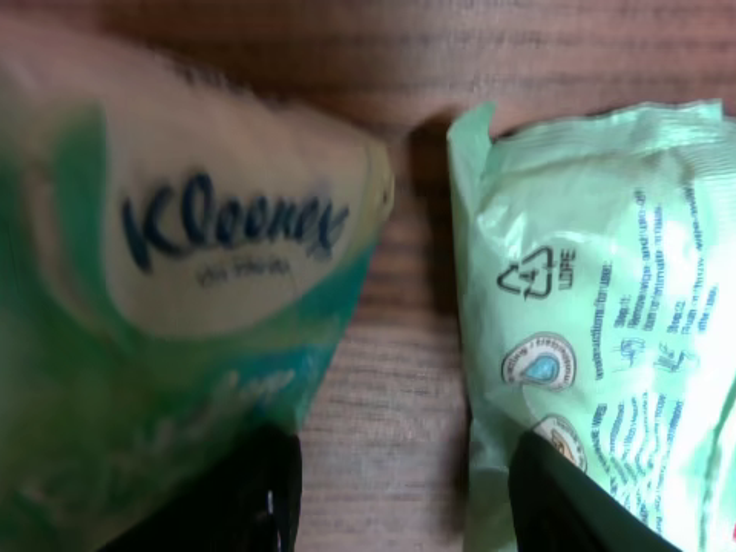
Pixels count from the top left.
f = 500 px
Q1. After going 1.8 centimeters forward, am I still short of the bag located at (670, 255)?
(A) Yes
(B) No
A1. (B) No

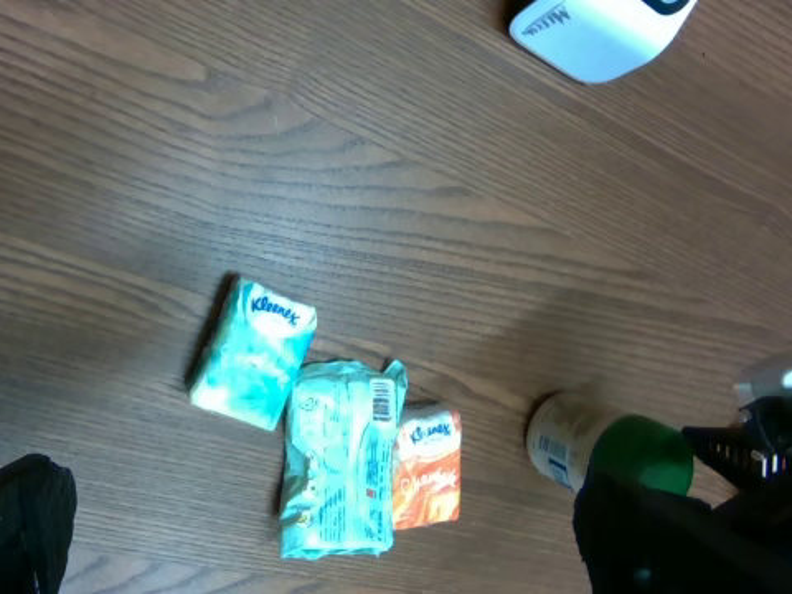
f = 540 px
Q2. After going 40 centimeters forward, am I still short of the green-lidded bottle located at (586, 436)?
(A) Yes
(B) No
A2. (B) No

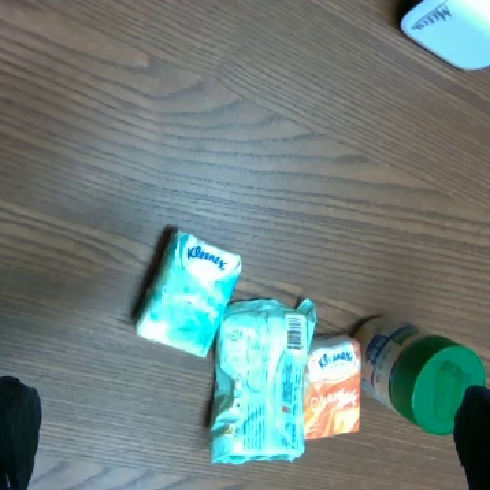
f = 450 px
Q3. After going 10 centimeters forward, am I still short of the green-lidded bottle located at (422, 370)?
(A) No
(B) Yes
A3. (B) Yes

